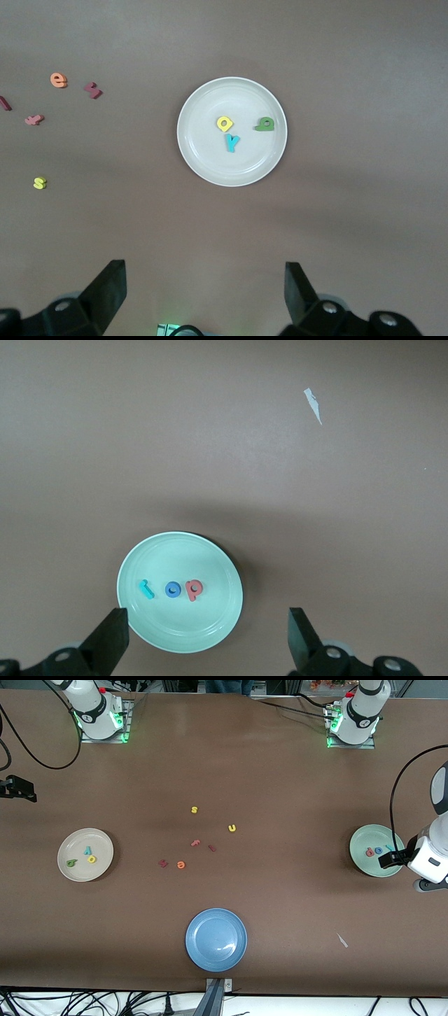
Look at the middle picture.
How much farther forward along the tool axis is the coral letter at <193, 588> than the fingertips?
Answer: 26.4 centimeters
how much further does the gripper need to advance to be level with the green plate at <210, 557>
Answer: 25.7 centimeters
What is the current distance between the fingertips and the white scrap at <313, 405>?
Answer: 33.4 centimeters
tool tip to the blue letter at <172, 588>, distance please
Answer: 29.2 centimeters
